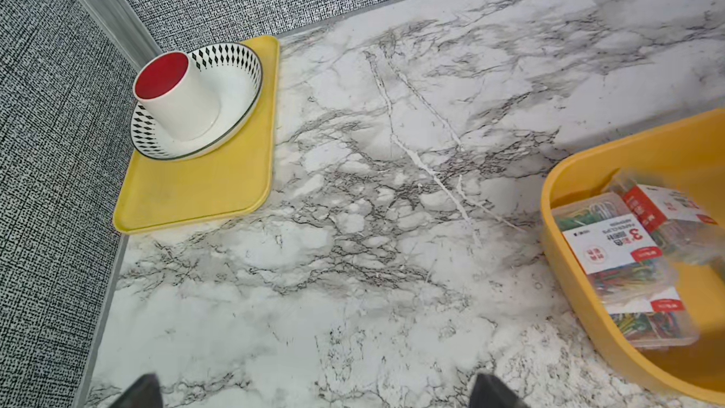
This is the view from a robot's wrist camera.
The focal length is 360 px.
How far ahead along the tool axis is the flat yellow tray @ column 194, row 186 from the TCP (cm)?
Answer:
34.8
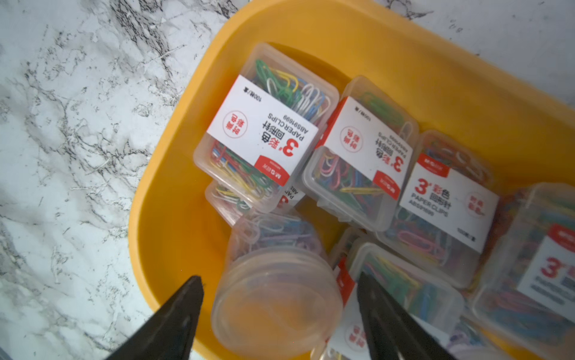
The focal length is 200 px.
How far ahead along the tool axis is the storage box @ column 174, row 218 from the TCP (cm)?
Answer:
2.7
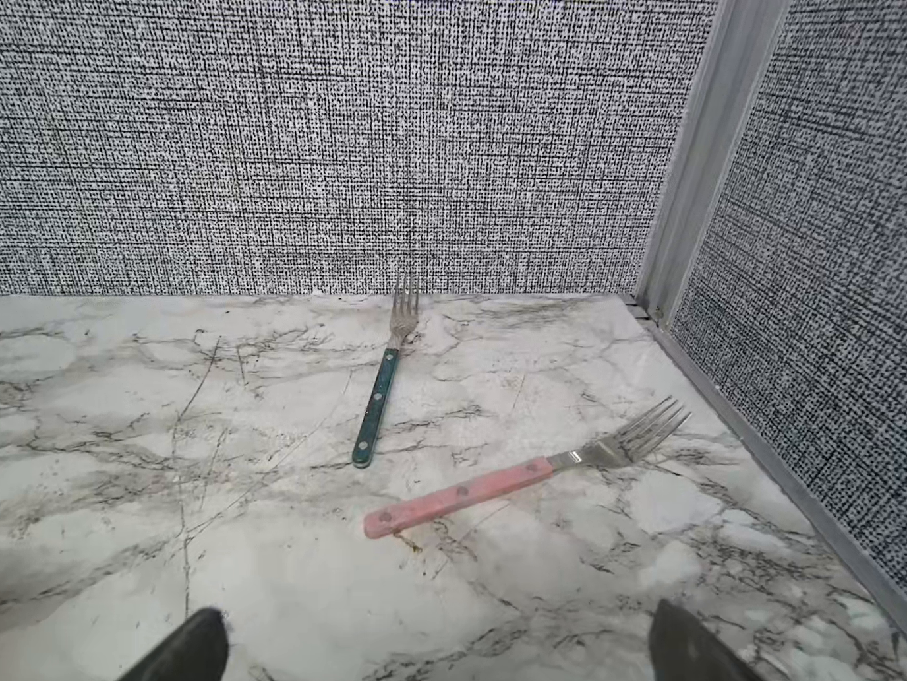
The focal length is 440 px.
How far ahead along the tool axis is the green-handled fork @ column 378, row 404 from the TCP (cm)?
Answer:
21.2
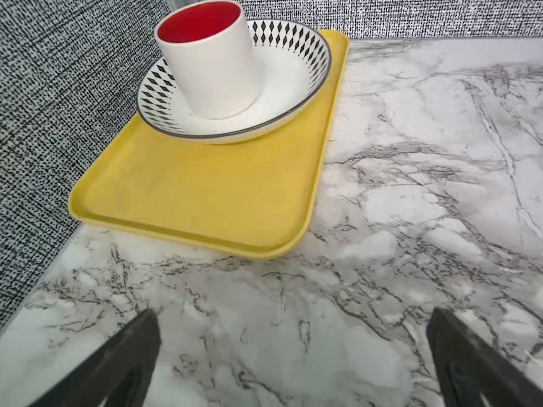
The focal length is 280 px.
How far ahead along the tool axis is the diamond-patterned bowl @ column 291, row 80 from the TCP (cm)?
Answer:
25.0
